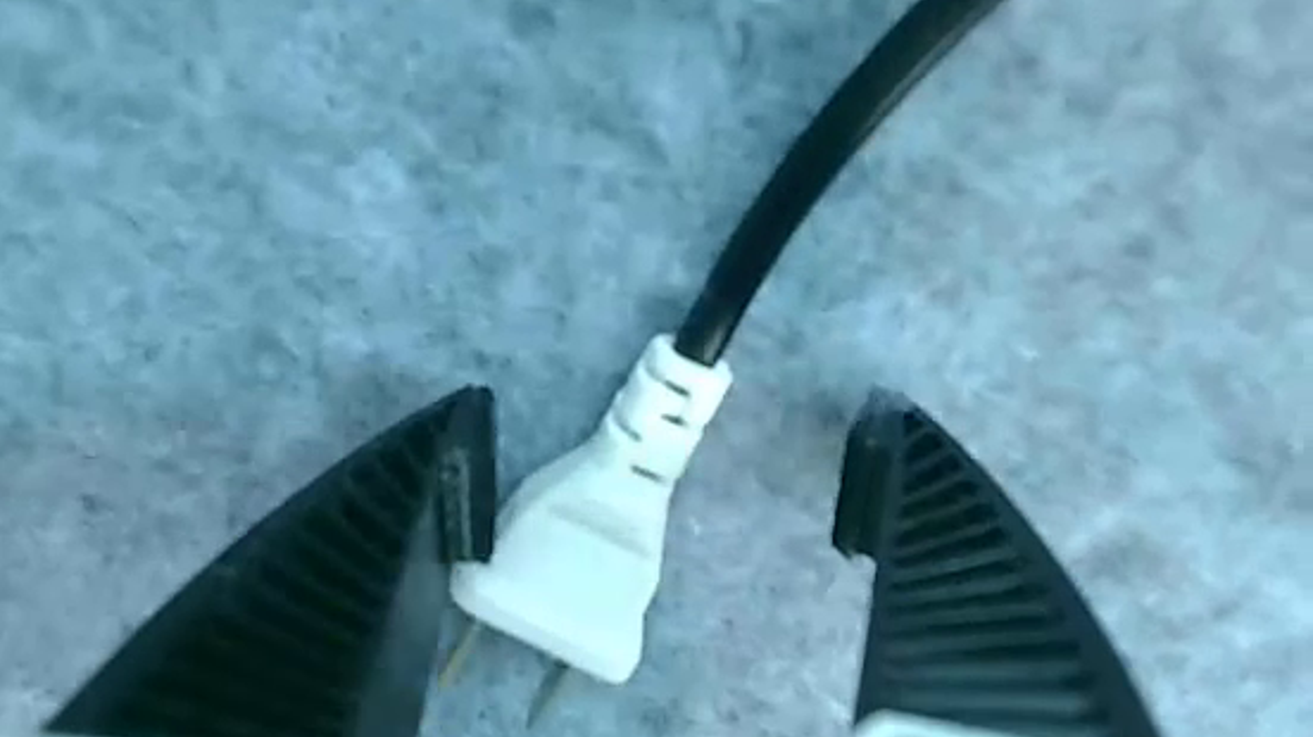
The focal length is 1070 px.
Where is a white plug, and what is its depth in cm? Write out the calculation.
Position in the image: (569, 576)
Opposite edges: (532, 644), (674, 351)
Apparent size = √((674 − 532)² + (644 − 351)²) = 326 px
Physical size ≈ 3.7 cm
Depth = focal length × physical size ÷ apparent size = 1070 × 3.7 ÷ 326 = 12.1 cm
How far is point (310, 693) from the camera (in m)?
0.086
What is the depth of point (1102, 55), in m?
0.105
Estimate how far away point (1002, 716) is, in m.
0.080
